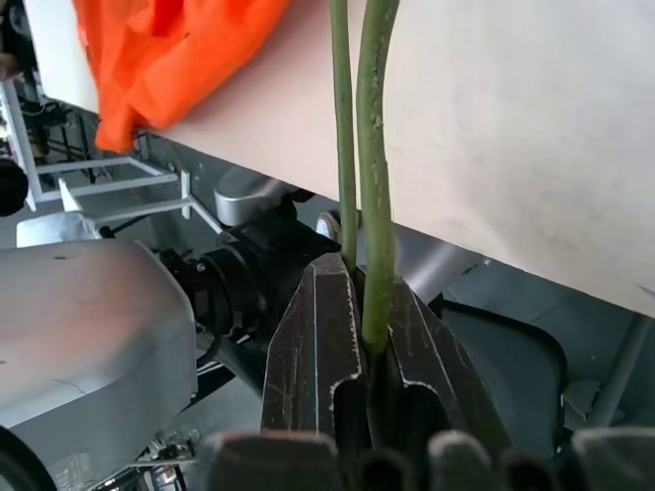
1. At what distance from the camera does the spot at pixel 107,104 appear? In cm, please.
33.4 cm.
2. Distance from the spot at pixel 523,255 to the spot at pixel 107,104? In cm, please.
33.9 cm.
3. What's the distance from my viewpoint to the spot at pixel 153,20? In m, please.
0.242 m.
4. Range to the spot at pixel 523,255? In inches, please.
4.9 in.
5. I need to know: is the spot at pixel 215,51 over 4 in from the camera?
Yes.
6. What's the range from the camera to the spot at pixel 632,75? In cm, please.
9.3 cm.
